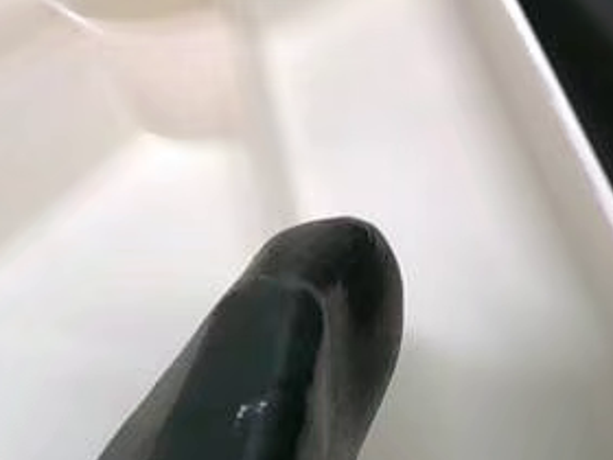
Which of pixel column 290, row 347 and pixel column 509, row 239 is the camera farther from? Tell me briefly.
Pixel column 509, row 239 is further.

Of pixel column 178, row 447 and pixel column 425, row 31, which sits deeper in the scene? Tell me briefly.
That's pixel column 425, row 31.

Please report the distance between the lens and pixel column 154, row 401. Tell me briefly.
The depth is 7.0 cm.

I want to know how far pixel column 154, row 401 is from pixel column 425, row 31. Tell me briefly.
Roughly 15.3 cm in a straight line.

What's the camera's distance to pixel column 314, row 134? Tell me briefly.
I'd say 19.3 cm.

